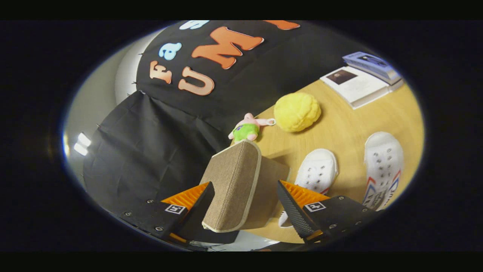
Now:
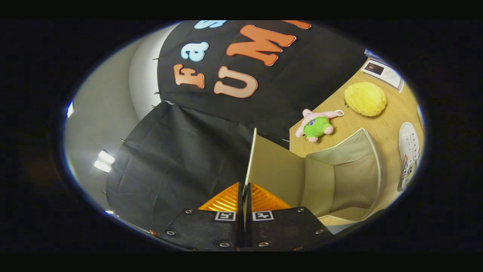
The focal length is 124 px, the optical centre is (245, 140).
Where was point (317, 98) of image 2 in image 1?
[268, 102]
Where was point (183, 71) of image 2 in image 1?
[156, 68]
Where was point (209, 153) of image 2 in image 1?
[165, 142]
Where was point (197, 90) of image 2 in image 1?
[165, 85]
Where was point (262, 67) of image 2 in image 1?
[220, 69]
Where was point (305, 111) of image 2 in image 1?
[246, 115]
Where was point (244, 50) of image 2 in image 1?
[207, 53]
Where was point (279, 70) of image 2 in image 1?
[235, 72]
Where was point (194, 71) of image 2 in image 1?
[165, 69]
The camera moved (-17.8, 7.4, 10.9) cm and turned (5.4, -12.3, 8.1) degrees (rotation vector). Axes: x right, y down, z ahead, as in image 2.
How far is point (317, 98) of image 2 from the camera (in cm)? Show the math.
Match in image 1: (268, 102)
Lens distortion: too large to triangulate
Depth ≈ 66.6 cm
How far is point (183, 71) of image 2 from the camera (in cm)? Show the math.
Match in image 1: (156, 68)
Lens distortion: too large to triangulate
Depth ≈ 67.3 cm
